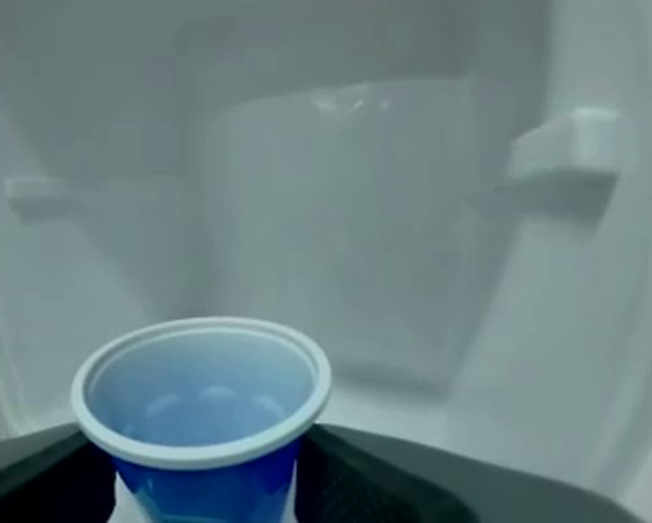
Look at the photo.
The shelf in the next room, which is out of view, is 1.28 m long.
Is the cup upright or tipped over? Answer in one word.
Upright
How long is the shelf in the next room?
The shelf in the next room is 1.28 m long.
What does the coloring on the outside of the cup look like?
The outside is mostly deep blue, with lighter blue marks and white areas lower down.
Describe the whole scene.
A blue cup with a white rim is at the lower left, in front of a dark, curved shape along the bottom of the view. Behind it is a smooth, pale molded wall with small ledges sticking out on the left and right.
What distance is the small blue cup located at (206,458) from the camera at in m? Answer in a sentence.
From where the picture was taken, the small blue cup located at (206,458) is about 0.056m away.
